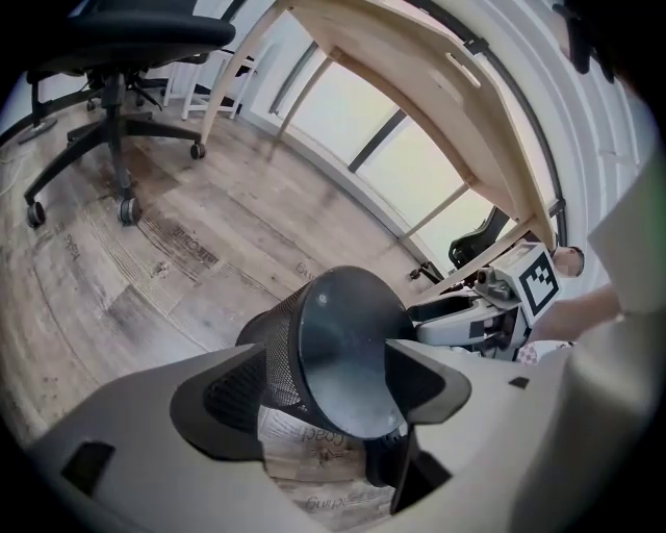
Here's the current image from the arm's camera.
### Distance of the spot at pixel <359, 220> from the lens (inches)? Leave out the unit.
38.4

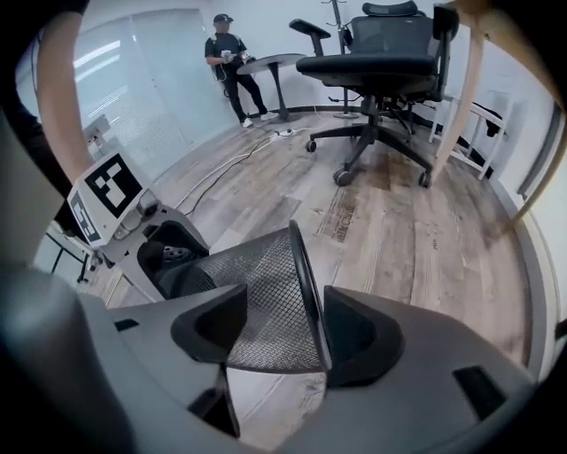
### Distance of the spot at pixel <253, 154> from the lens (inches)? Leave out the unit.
35.1

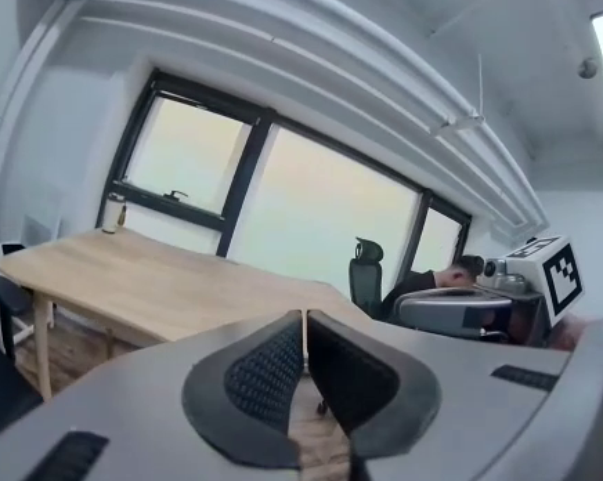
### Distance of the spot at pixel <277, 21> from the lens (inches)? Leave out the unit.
26.0

